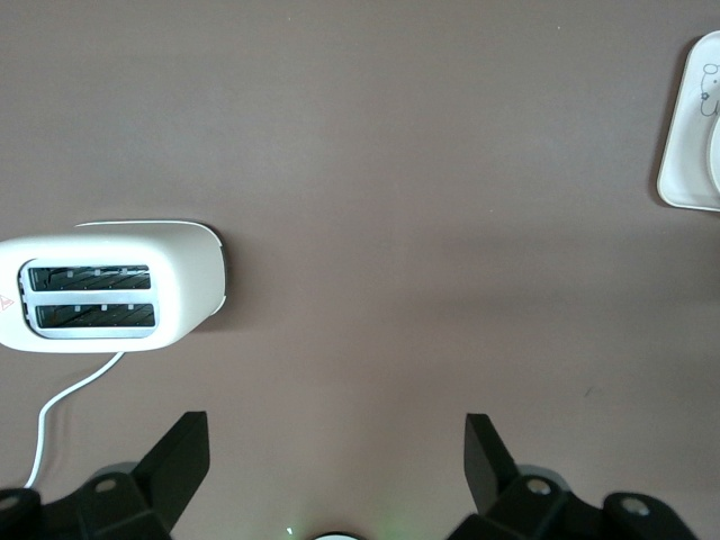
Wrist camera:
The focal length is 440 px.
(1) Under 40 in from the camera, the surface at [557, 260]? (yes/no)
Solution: Yes.
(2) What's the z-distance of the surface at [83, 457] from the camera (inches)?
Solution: 26.7
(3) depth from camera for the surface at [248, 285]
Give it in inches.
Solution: 24.5
